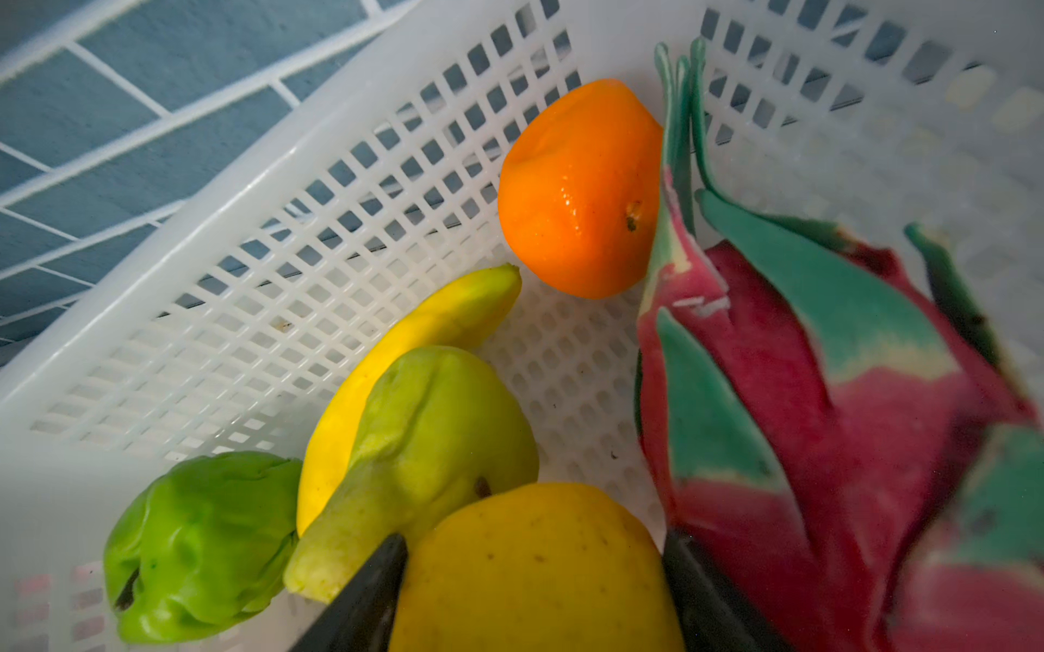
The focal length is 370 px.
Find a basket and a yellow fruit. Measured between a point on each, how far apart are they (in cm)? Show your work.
Basket: pixel (227, 255), depth ≈ 14.3 cm
Yellow fruit: pixel (536, 564), depth ≈ 7.7 cm
Gap in the image plane ≈ 14.0 cm
Depth gap = 14.3 - 7.7 = 6.6 cm
Distance = sqrt(gap in the image plane^2 + depth gap^2) = sqrt(14.0^2 + 6.6^2) = 15.5 cm
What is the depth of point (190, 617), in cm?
13.3
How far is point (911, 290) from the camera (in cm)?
7.6
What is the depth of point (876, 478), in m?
0.068
